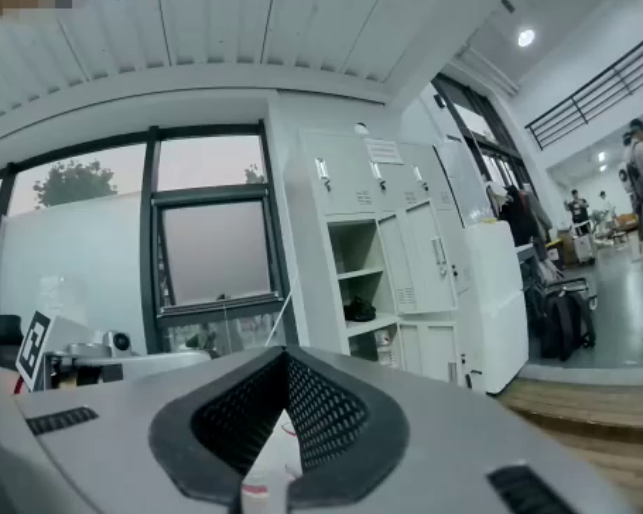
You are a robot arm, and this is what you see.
dist the surface at <301, 43> to the surface at <250, 333>? -> roughly 221.6 centimetres
Which is at less depth: the surface at <250, 333> or the surface at <372, 212>? -> the surface at <372, 212>
What's the range from the camera to the surface at <208, 205>? -> roughly 140.9 centimetres
Say the depth of the surface at <136, 332>. -> roughly 107.5 centimetres
